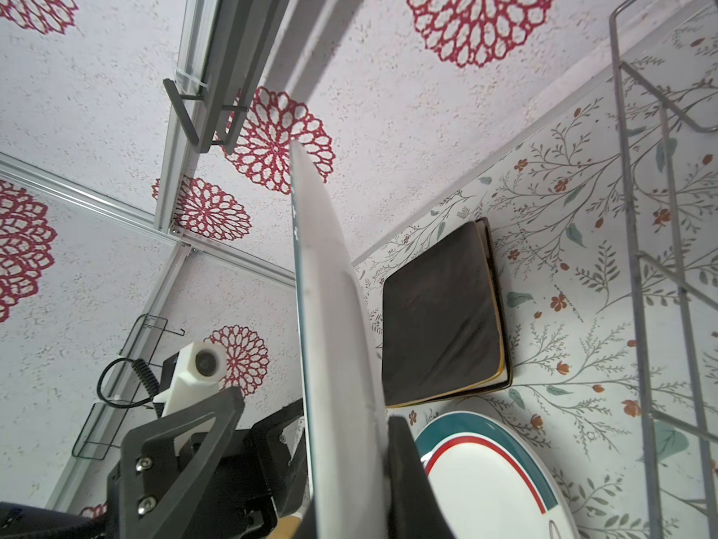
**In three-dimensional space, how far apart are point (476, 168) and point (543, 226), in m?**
roughly 0.187 meters

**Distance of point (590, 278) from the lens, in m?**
About 0.278 meters from the camera.

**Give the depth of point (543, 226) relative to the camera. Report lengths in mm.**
Around 339 millimeters.

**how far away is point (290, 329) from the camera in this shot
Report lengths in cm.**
Around 87.1 centimeters.

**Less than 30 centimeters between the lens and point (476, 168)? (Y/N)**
N

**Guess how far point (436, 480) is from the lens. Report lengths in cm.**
The camera is 34.6 centimeters from point (436, 480).

